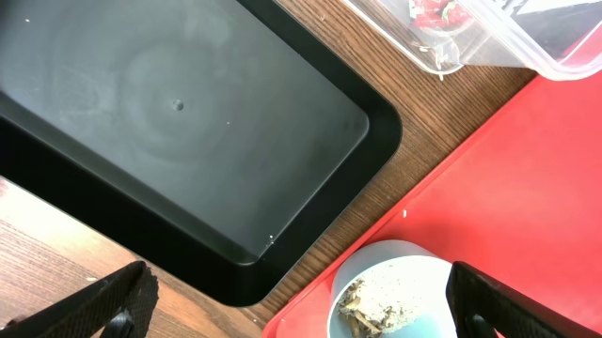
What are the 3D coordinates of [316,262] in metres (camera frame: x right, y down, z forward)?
(0.012, 0.081, 0.268)

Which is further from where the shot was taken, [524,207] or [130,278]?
[524,207]

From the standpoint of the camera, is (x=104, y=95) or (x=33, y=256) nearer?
(x=104, y=95)

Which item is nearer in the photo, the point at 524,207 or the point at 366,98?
the point at 366,98

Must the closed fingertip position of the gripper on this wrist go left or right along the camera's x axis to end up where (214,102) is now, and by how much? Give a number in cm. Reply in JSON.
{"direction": "left", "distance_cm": 6.3}

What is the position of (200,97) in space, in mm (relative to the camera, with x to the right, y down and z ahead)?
(-73, -53, 220)

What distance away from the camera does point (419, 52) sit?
8.75 inches

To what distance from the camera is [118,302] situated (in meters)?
0.077

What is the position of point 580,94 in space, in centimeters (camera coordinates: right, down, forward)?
(22.2, -6.0, 24.0)

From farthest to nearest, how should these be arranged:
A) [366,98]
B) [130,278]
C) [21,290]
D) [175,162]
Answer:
[21,290] → [175,162] → [366,98] → [130,278]

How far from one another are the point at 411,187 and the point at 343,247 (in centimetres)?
7.7

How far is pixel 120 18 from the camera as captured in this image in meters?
0.202

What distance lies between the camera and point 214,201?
9.57 inches

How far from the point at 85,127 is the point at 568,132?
0.379m

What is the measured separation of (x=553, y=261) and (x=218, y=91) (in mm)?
336

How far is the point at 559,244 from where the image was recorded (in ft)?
0.917

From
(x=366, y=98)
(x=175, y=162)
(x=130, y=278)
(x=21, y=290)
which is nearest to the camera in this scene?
(x=130, y=278)

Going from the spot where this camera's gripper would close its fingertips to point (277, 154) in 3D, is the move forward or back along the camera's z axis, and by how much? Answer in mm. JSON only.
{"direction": "forward", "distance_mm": 140}

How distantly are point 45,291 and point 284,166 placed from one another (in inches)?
9.07

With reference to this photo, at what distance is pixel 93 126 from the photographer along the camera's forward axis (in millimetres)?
220

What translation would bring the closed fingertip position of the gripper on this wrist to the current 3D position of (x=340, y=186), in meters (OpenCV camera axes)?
(0.029, -0.021, 0.136)

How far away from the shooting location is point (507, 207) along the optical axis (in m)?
0.264

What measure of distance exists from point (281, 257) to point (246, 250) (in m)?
0.035

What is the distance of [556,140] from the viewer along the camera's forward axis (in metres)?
0.250

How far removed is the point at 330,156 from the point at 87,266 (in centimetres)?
22.1

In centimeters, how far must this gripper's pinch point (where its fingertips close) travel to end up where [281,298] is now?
19.9

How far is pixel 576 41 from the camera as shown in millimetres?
138
